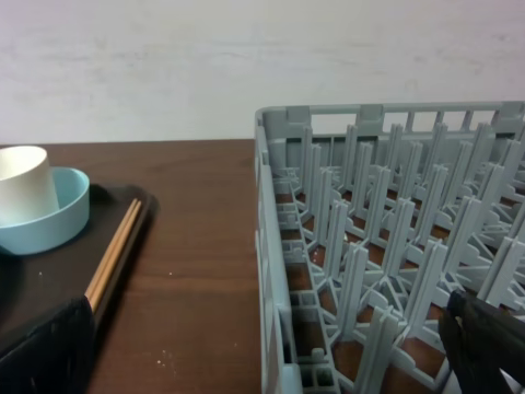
Using the camera's axis convention (x right, y down, z forward), give the vector in inches that goes from the gripper's fingertips to the white cup.
Answer: (-8.9, -1.4, 9.4)
